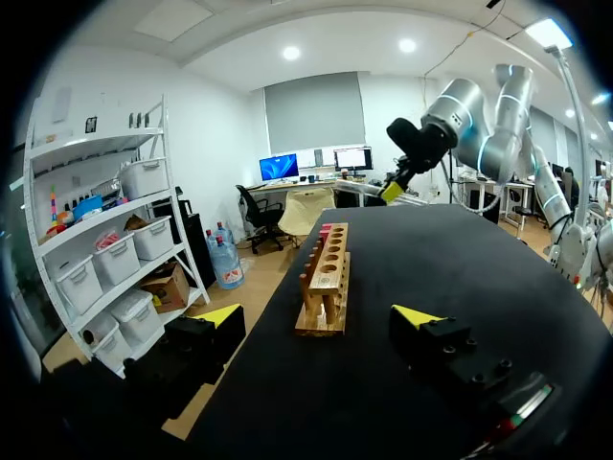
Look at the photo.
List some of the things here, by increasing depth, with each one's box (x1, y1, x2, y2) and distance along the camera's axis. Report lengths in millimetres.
1. wooden test tube rack: [295, 223, 351, 336]; 238 mm
2. white plastic storage bin: [132, 216, 173, 261]; 1010 mm
3. white metal shelf: [158, 288, 201, 325]; 1056 mm
4. cardboard box: [140, 262, 190, 313]; 1096 mm
5. beige chair: [278, 188, 335, 242]; 2059 mm
6. black office chair: [236, 185, 284, 254]; 2246 mm
7. computer monitor: [334, 148, 373, 171]; 2743 mm
8. computer monitor: [260, 153, 299, 180]; 2828 mm

